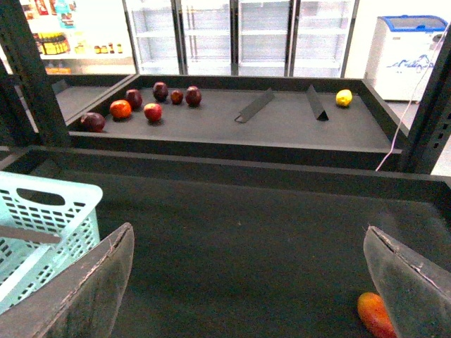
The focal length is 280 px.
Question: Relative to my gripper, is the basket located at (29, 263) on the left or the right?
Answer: left

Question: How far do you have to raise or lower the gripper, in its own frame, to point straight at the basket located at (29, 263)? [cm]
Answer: down 22

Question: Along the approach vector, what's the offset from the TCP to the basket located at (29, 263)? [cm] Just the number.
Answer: 19

